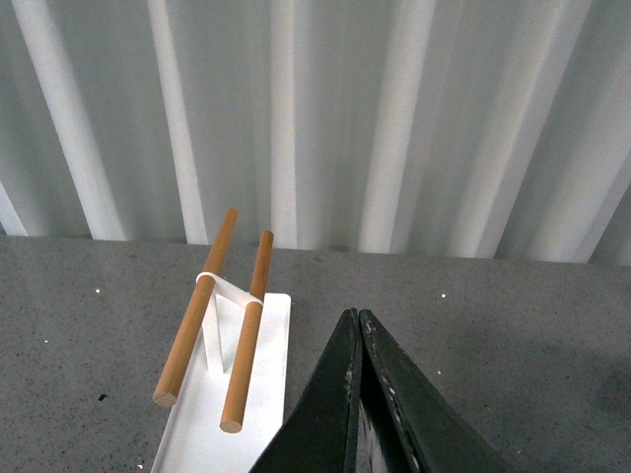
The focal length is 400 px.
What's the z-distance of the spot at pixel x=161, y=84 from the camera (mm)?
It's about 499 millimeters away.
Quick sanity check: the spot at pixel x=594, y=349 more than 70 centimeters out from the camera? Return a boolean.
False
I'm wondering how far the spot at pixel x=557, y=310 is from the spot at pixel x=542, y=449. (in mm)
It comes to 240 millimeters.
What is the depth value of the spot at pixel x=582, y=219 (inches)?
I'd estimate 24.0 inches.
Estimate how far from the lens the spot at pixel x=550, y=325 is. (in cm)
It's about 52.2 centimeters away.
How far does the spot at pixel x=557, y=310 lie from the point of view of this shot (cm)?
Estimated at 54.9 centimeters.
